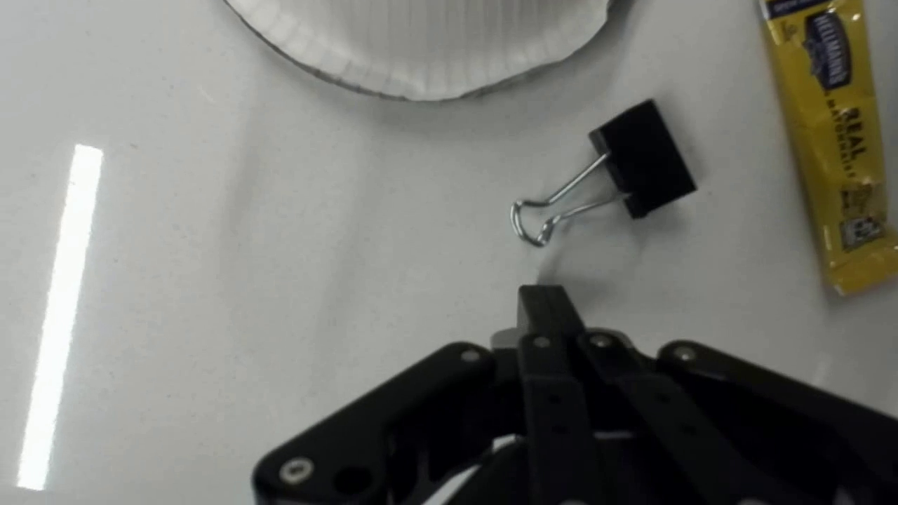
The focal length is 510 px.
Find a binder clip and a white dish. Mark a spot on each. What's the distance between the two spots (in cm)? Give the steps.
Binder clip: at (640, 158), depth ~ 16.3 cm
White dish: at (416, 50), depth ~ 15.0 cm
Offset in the image plane ~ 7.6 cm
Depth offset = 16.3 - 15.0 = 1.3 cm
Straight-line distance = sqrt(offset in the image plane**2 + depth offset**2) = sqrt(7.6**2 + 1.3**2) = 7.7 cm
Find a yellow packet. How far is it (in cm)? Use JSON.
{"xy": [818, 48], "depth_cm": 16.6}
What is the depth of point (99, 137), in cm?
16.3
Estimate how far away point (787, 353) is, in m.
0.188
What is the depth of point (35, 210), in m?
0.166
